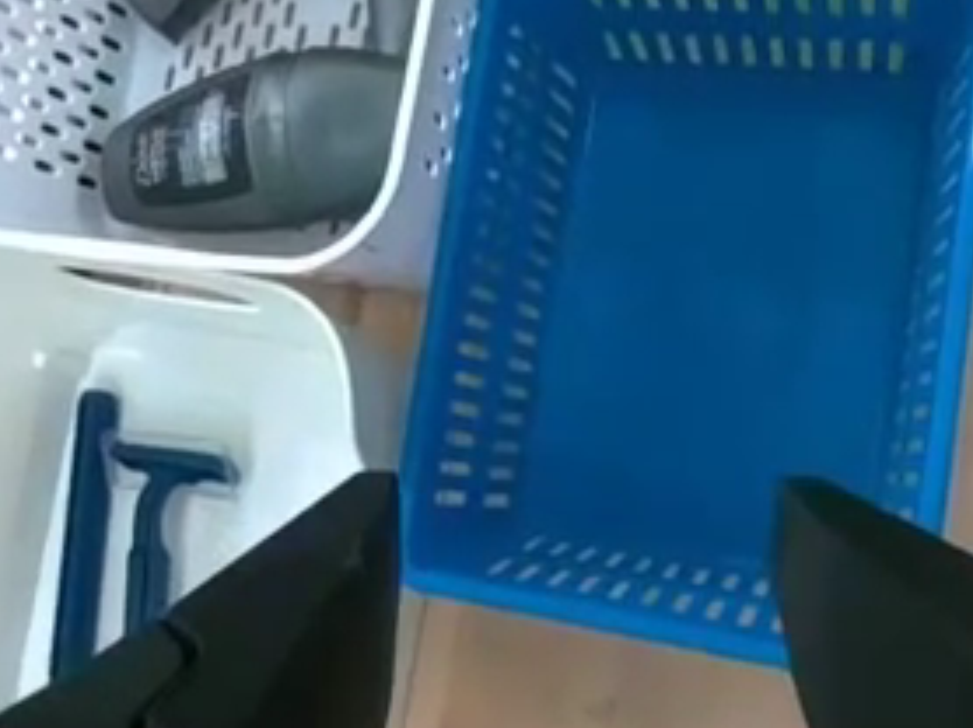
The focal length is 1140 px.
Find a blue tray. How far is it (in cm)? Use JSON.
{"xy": [729, 306], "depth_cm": 28.8}
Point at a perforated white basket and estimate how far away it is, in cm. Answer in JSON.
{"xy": [239, 26], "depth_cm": 34.2}
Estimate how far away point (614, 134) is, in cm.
30.2
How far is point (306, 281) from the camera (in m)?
0.31
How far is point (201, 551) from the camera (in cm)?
32.2
